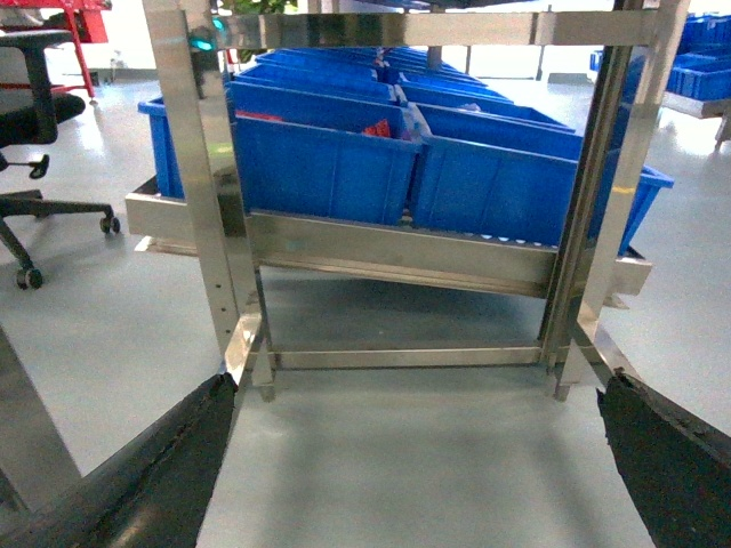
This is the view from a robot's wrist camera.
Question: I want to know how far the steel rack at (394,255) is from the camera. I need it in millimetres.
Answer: Looks like 850mm.

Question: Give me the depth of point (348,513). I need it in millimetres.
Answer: I'd say 693mm.

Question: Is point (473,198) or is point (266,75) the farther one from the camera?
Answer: I'd go with point (266,75).

